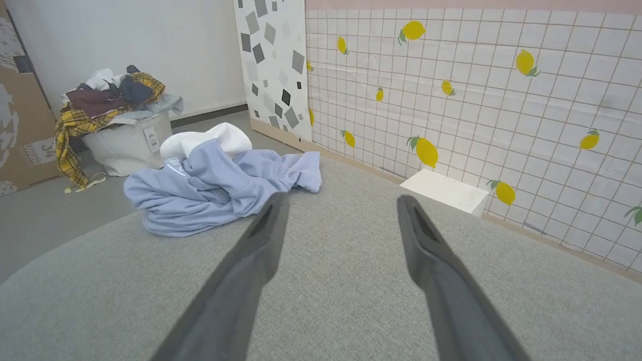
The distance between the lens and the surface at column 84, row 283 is 30.7 centimetres.
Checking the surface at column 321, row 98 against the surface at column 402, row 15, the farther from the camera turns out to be the surface at column 321, row 98.
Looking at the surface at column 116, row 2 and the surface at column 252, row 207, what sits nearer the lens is the surface at column 252, row 207.
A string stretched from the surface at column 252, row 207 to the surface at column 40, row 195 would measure 146.4 centimetres.
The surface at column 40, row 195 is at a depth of 125.3 centimetres.
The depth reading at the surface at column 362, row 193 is 42.8 centimetres.
